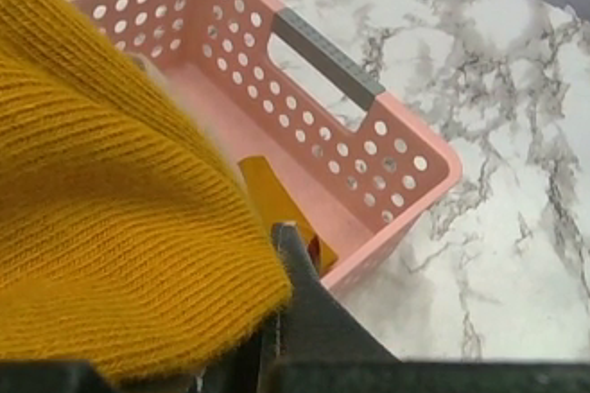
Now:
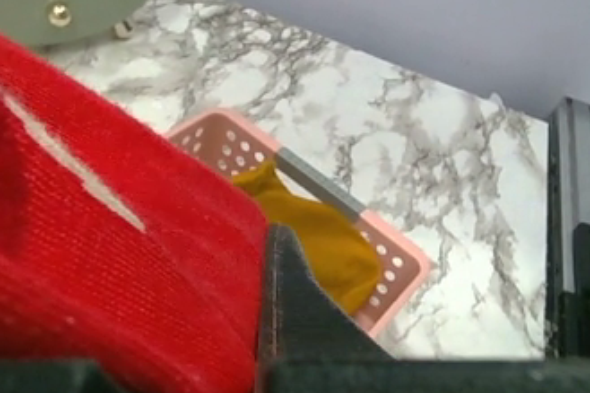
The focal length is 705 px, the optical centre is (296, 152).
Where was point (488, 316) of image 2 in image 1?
[535, 255]
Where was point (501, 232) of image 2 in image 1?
[561, 158]
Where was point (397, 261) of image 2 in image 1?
[420, 162]
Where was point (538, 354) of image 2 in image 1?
out of view
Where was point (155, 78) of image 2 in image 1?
out of view
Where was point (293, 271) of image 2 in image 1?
on the gripper
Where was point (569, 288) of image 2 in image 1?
out of view
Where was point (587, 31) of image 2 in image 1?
out of view
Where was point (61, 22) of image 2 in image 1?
out of view
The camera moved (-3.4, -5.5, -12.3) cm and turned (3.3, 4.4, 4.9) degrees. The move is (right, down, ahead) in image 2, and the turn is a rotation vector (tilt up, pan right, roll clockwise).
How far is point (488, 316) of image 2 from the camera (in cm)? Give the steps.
Same point in image 1: (535, 255)
Lens distortion: small
With the camera's turn undone = (535, 255) rotated by (-3.3, -4.4, -4.9) degrees = (487, 276)
Disparity in y = 276 - 316 = -40 px
Pixels from centre = 276 - 152 = 124 px
Depth = (focal length * move down - pixels from centre * move ahead) / disparity = (705 * (-5.5) - 124 * (-12.3)) / (-40) = (-3877.5 - (-1525.2)) / (-40) = -2352.3 / (-40) = 58.8 cm
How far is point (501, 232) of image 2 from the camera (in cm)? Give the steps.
Same point in image 1: (561, 158)
Lens distortion: small
With the camera's turn undone = (561, 158) rotated by (-3.3, -4.4, -4.9) degrees = (502, 178)
Disparity in y = 178 - 232 = -54 px
Pixels from centre = 178 - 152 = 26 px
Depth = (focal length * move down - pixels from centre * move ahead) / disparity = (705 * (-5.5) - 26 * (-12.3)) / (-54) = (-3877.5 - (-319.8)) / (-54) = -3557.7 / (-54) = 65.9 cm
